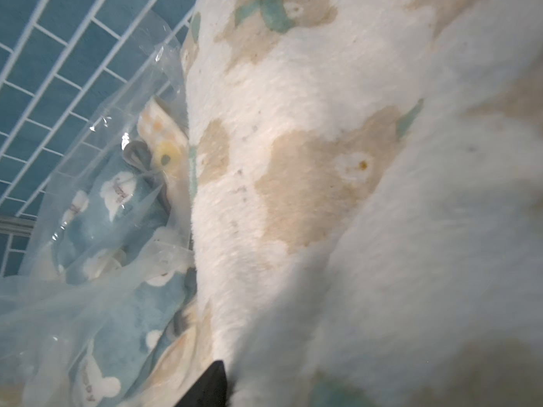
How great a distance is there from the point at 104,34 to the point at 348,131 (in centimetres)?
46.3

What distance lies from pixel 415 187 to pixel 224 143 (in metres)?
0.11

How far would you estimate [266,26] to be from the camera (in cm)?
16.6

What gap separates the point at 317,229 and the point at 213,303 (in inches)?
2.27

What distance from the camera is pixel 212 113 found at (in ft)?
0.58

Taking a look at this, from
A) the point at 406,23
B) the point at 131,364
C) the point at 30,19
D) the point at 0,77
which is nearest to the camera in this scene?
the point at 406,23

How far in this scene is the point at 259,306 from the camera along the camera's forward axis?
0.352ft

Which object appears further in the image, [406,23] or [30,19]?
[30,19]

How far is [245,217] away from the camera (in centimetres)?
13.3

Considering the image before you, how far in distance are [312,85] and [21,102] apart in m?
0.59

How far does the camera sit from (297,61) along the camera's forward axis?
14.6 centimetres

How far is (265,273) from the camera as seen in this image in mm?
113

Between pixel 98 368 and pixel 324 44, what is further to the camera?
pixel 98 368

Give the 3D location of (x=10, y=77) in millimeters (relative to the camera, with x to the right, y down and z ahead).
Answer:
(-395, -180, 481)

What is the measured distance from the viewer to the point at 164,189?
0.38 m

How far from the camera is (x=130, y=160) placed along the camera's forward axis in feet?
1.32

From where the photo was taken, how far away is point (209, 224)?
0.15m

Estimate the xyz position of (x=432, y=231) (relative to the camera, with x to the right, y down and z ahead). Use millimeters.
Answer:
(54, 9, 80)

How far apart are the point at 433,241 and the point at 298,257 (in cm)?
5.1

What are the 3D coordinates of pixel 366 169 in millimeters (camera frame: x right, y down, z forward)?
(43, -14, 112)

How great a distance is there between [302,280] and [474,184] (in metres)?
0.07

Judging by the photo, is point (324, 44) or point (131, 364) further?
point (131, 364)

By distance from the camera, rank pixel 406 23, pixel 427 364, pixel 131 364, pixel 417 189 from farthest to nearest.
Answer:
pixel 131 364
pixel 406 23
pixel 417 189
pixel 427 364
